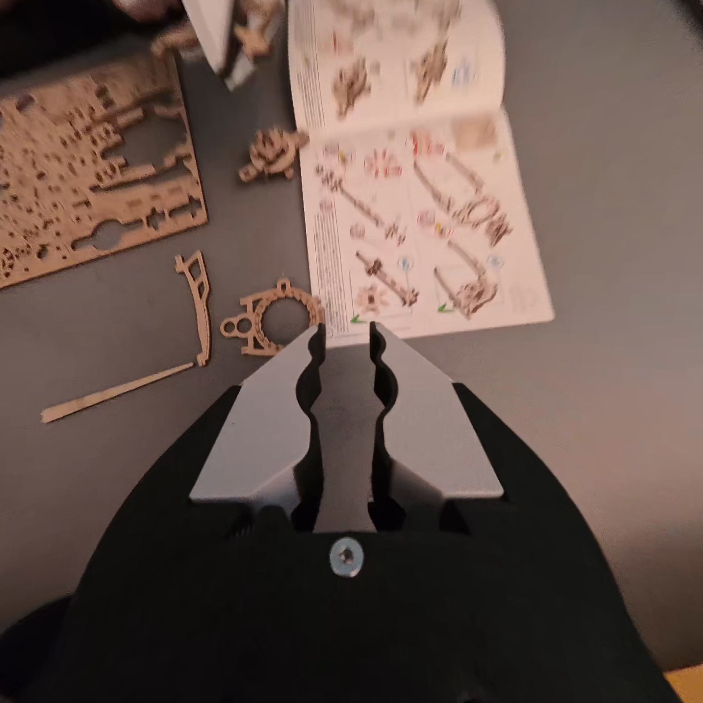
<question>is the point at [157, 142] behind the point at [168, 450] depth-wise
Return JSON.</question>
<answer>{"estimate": true}</answer>
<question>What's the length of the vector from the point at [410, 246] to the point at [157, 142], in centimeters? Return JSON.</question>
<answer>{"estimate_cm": 20.9}</answer>
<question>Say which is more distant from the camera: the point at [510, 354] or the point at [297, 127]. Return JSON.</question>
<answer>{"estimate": "point at [297, 127]"}</answer>
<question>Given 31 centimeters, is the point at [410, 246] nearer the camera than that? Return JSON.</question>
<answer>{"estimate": true}</answer>
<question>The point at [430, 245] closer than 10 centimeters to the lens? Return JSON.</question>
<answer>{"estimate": false}</answer>
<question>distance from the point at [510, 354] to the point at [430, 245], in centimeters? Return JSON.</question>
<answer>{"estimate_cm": 8.3}</answer>
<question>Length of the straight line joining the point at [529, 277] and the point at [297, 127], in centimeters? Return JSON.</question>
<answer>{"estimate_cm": 18.8}</answer>
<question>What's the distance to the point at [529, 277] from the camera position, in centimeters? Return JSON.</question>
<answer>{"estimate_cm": 17.9}</answer>
